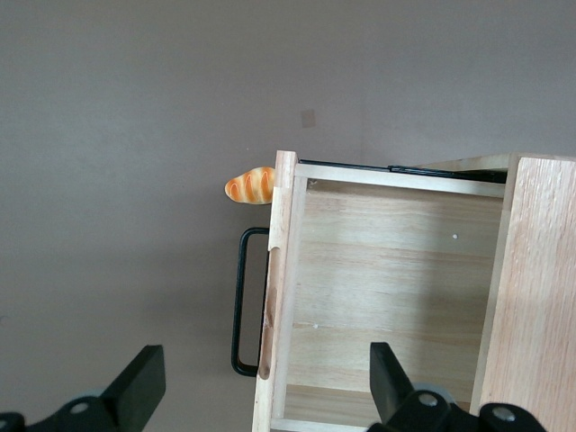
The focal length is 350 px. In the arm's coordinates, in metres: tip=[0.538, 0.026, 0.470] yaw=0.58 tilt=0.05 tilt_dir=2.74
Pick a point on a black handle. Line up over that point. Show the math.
Black handle: at (245, 369)
Going straight down, the gripper lands at: (281, 257)
Offset right in the picture ≈ -0.045 m
Offset up in the picture ≈ -0.139 m
Picture right, in the arm's axes = (cos(yaw), sin(yaw)) = (cos(0.58), sin(0.58)) = (0.836, 0.548)
Picture up, in the arm's axes = (-sin(yaw), cos(yaw)) = (-0.548, 0.836)
Move = offset right * picture right + offset up * picture up = -0.045 * (0.836, 0.548) + (-0.139) * (-0.548, 0.836) = (0.039, -0.141) m
New position = tip + move = (0.538, 0.026) + (0.039, -0.141) = (0.577, -0.115) m
Distance to move = sqrt(0.039^2 + (-0.141)^2) = 0.146 m
Lined up to begin with (within 0.02 m)? 0.146 >= 0.02, so no
